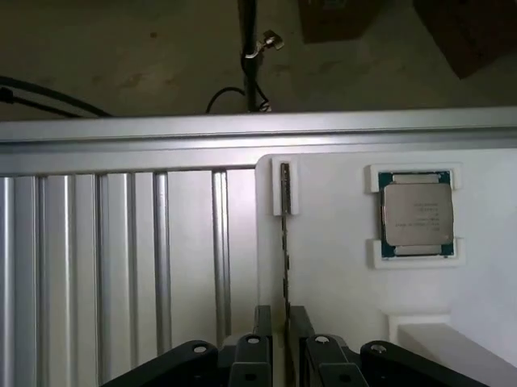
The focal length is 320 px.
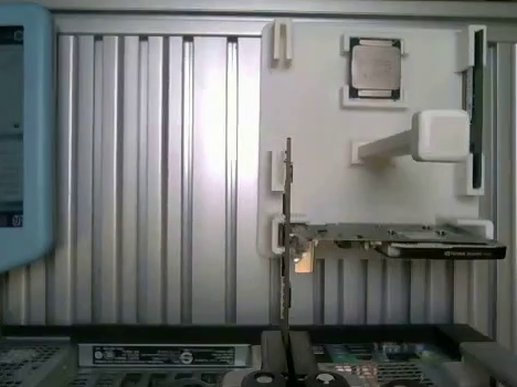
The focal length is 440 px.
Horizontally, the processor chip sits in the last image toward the right.
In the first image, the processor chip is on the right.
